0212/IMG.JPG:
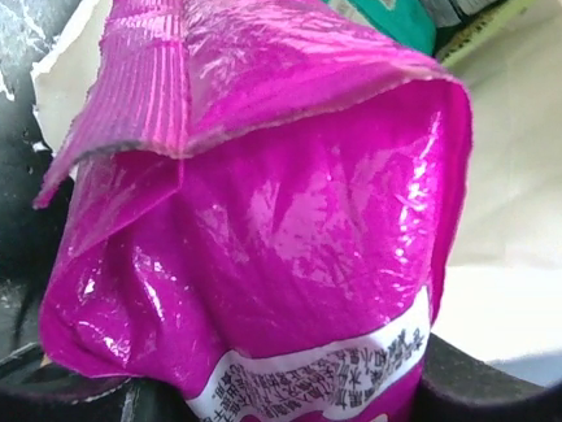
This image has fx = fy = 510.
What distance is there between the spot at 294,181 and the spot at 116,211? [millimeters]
25
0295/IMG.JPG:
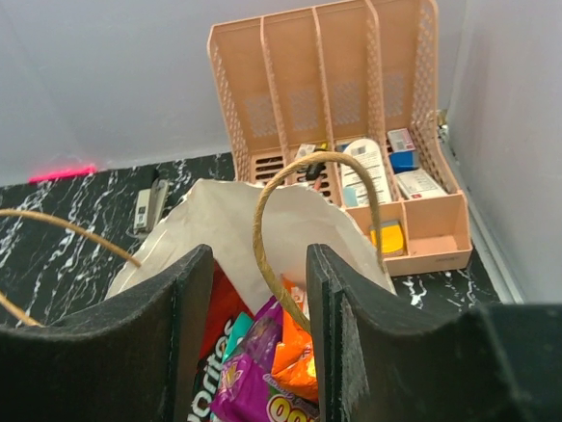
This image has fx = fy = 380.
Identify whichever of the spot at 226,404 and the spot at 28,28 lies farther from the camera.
spot at 28,28
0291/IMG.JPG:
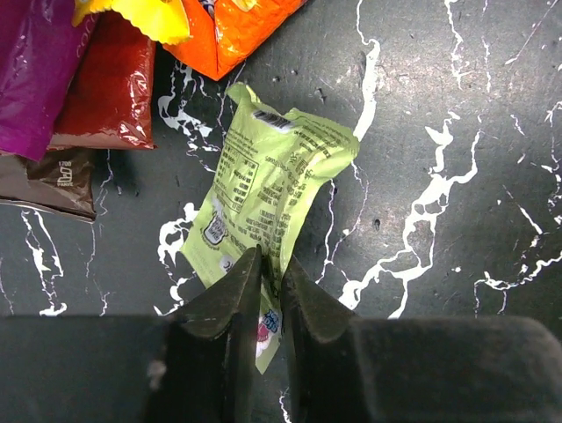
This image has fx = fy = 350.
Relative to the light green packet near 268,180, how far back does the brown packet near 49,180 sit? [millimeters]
23
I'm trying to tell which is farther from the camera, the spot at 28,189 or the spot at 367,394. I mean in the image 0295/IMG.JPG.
spot at 28,189
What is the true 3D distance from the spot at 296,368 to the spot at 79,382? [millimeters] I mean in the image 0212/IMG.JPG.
30
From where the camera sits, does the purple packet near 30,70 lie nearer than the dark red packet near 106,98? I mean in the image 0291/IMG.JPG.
yep
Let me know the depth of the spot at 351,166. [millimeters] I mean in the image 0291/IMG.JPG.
171
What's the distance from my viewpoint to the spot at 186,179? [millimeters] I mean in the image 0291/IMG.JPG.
186
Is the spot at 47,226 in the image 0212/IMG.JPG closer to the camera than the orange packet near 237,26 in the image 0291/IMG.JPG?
nope
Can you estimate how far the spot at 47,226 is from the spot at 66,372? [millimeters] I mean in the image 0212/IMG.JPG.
222
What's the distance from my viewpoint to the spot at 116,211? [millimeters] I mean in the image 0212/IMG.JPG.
69
